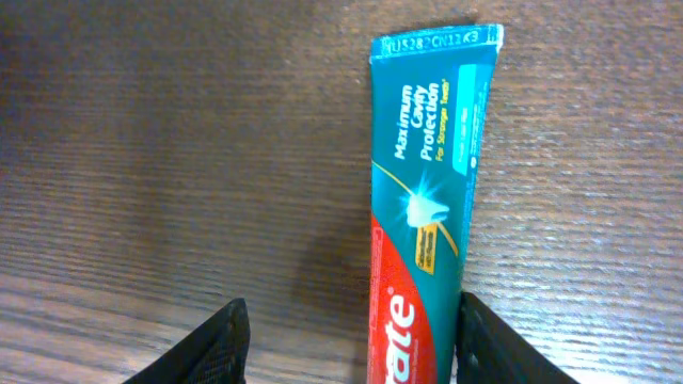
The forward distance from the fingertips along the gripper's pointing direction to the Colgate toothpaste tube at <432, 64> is 2 centimetres.
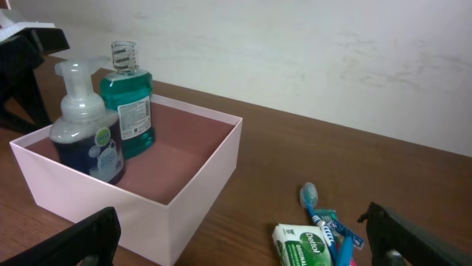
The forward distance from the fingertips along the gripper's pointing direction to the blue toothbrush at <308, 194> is 19 centimetres.
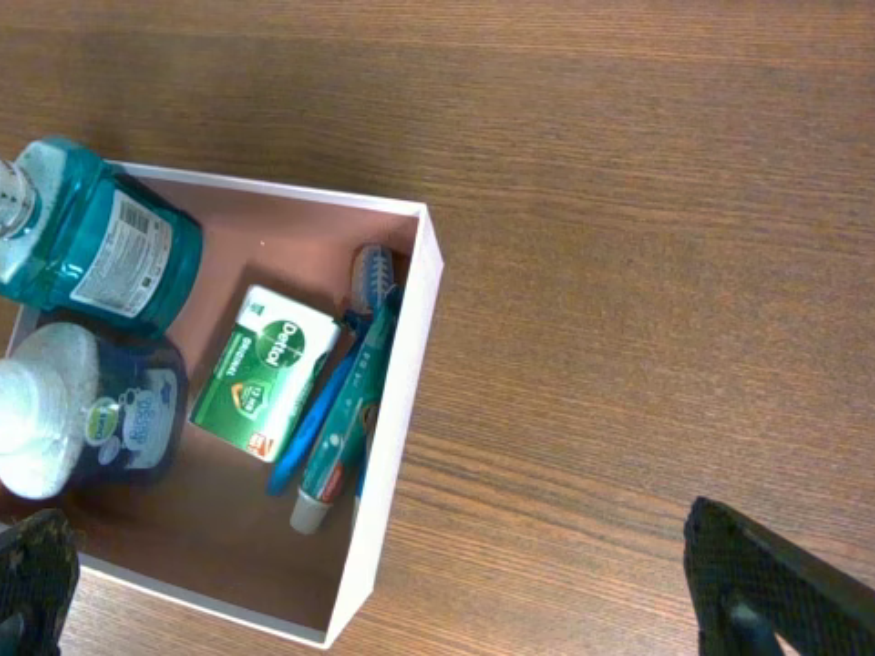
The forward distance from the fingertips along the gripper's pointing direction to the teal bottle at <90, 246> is 20 centimetres.
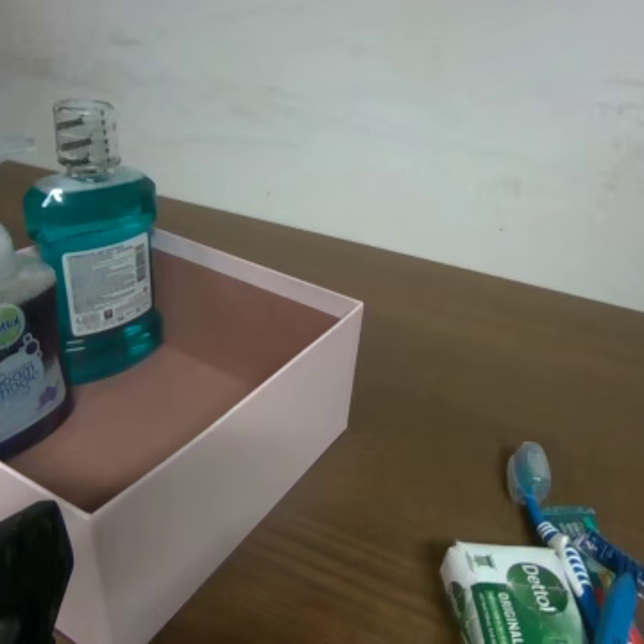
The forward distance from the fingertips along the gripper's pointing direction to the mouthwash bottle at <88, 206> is 25 centimetres.
